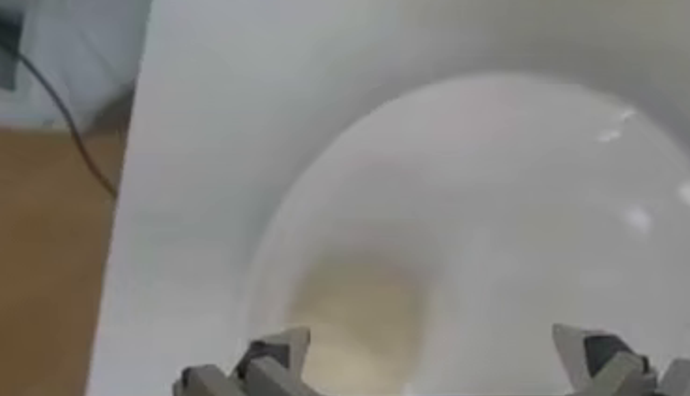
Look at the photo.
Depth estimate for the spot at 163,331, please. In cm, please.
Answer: 37.4
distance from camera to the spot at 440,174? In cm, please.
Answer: 36.3
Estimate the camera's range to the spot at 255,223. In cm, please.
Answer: 37.4
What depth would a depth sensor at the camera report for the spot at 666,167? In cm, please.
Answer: 35.5
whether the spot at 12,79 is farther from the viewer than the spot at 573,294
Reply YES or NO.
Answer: YES.
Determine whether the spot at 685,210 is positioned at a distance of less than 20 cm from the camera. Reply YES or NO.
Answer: NO.
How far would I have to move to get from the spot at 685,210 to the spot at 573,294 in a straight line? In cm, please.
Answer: 8.5
